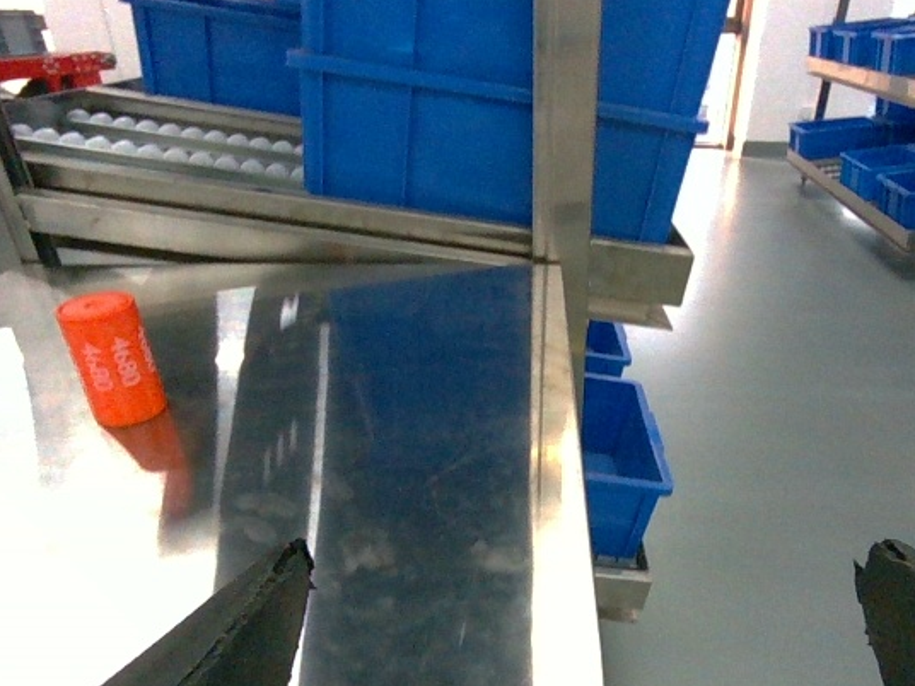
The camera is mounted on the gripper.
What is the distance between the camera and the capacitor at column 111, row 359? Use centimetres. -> 44.8
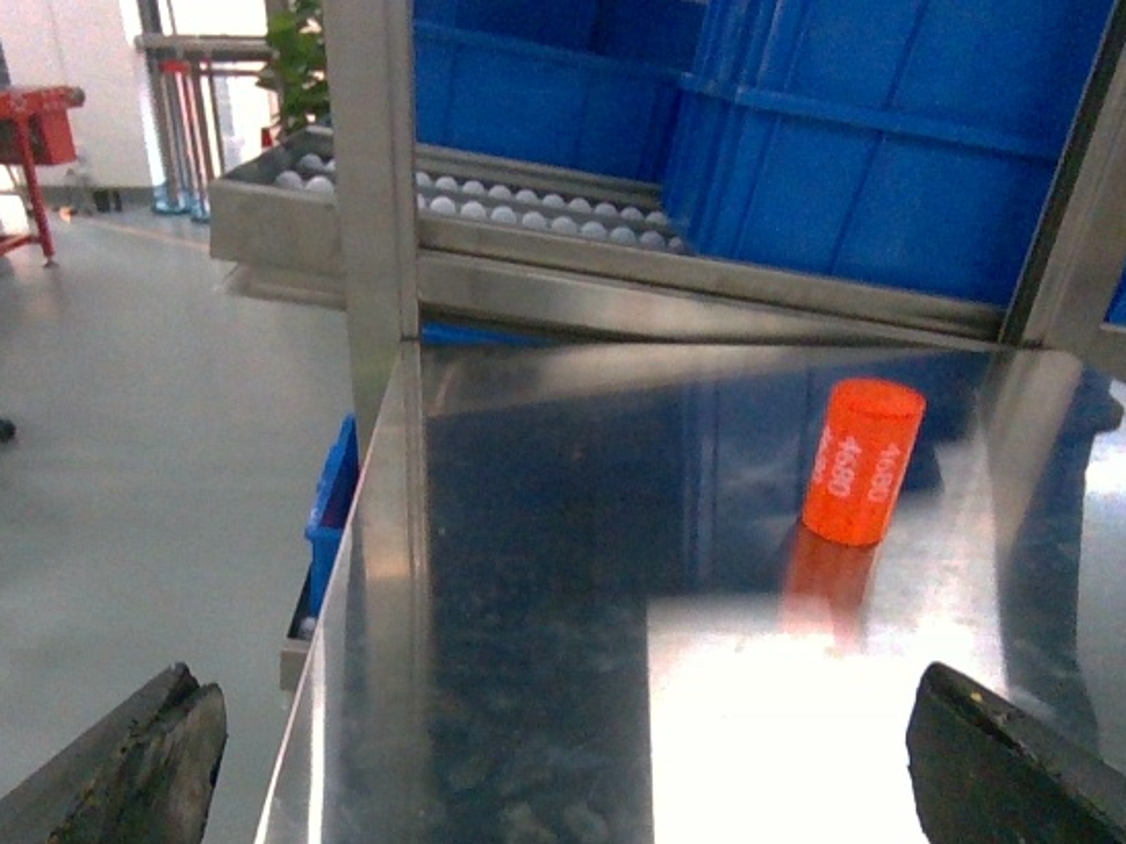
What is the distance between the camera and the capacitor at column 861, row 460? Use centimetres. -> 43.9
